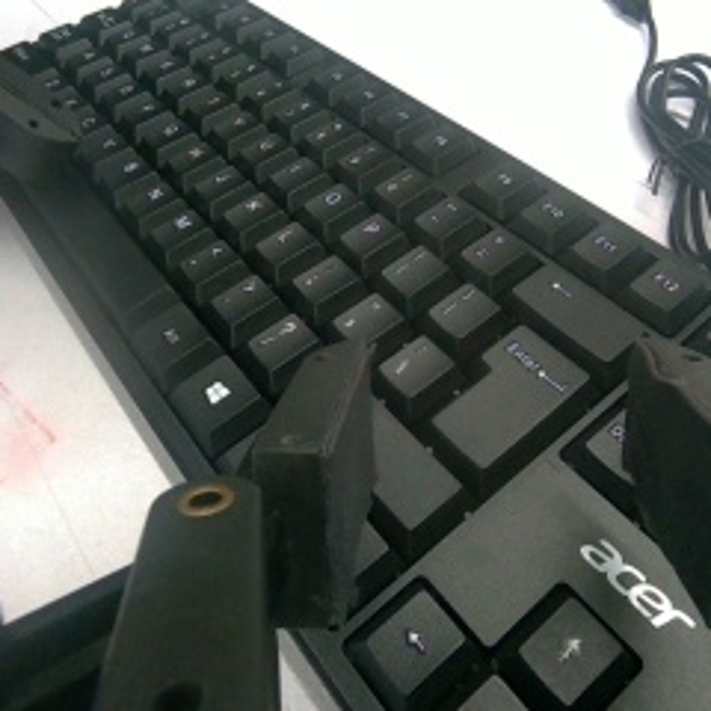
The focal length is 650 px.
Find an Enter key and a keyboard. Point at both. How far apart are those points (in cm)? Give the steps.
Enter key: at (528, 395), depth ≈ 14.1 cm
Keyboard: at (276, 214), depth ≈ 18.4 cm
Difference in the image plane ≈ 8.2 cm
Depth difference = 18.4 − 14.1 = 4.3 cm
Straight-line distance = √(difference in the image plane² + depth difference²) = √(8.2² + 4.3²) = 9.3 cm
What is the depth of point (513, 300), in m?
0.159
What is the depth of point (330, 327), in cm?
16.0
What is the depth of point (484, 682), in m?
0.108
